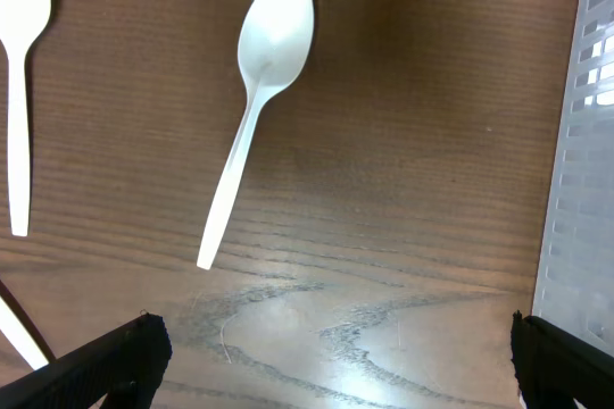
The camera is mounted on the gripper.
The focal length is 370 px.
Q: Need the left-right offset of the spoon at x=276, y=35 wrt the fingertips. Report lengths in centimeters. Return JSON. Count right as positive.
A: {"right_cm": -3.2}
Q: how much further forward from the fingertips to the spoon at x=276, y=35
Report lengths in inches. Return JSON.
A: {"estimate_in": 5.9}
